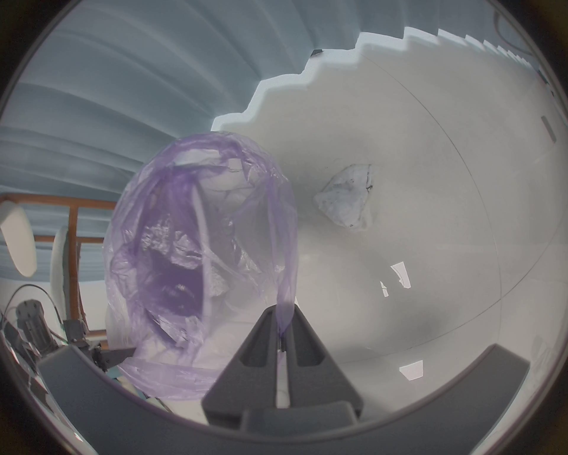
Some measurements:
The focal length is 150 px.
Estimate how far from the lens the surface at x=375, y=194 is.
27.0 centimetres
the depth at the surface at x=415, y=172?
23.5 centimetres
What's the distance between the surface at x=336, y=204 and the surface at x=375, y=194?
10.1 centimetres
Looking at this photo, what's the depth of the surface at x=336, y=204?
24.2 centimetres
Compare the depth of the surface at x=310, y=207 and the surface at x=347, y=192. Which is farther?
the surface at x=310, y=207
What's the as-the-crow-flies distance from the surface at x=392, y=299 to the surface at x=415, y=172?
25.2 centimetres
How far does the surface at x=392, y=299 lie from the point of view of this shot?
23.9 centimetres
